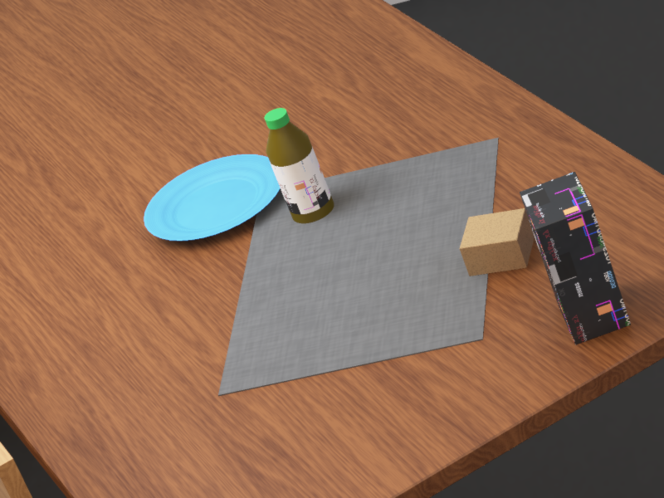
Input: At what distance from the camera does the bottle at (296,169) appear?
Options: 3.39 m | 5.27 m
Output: 3.39 m
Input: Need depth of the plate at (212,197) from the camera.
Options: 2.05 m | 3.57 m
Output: 3.57 m
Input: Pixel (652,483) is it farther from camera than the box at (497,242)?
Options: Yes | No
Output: Yes
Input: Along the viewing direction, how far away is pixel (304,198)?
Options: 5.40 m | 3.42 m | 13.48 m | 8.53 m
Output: 3.42 m
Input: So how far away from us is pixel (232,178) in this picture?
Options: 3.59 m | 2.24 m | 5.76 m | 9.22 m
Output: 3.59 m
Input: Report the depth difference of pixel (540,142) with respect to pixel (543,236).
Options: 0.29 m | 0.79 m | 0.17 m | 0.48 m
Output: 0.48 m
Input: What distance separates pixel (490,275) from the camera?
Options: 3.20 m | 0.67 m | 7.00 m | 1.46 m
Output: 3.20 m
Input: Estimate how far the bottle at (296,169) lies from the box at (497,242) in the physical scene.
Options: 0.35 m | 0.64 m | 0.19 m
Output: 0.35 m
